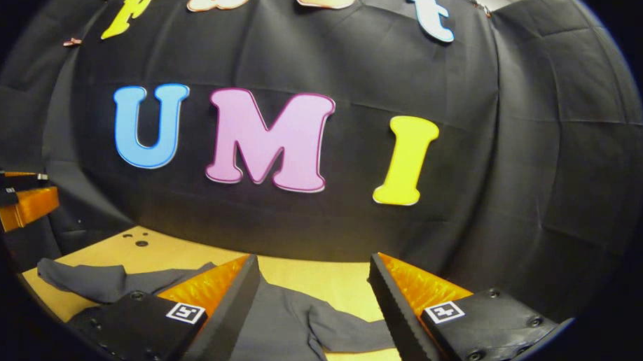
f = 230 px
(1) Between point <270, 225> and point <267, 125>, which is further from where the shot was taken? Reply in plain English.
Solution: Of the two, point <267, 125> and point <270, 225>, the farther is point <270, 225>.
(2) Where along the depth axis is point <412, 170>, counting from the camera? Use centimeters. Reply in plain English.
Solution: From the viewpoint of this photo, point <412, 170> is 66.6 centimeters away.
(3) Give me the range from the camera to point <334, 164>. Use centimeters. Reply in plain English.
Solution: Relative to the camera, point <334, 164> sits at a depth of 64.5 centimeters.
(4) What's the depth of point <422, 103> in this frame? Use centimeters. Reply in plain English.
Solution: Point <422, 103> is at a depth of 62.2 centimeters.
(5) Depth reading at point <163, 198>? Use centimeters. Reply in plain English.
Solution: The depth at point <163, 198> is 64.4 centimeters.
